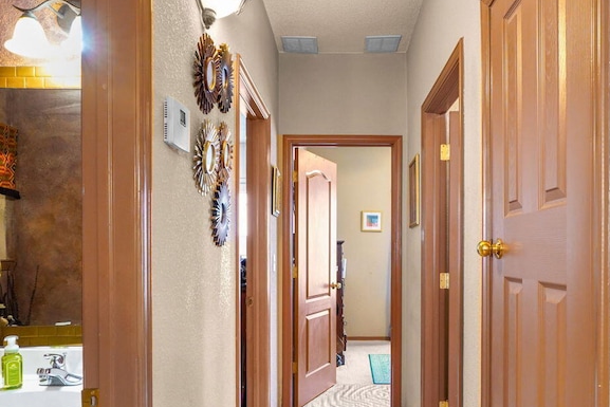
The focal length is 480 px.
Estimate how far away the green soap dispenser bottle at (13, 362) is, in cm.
149.6
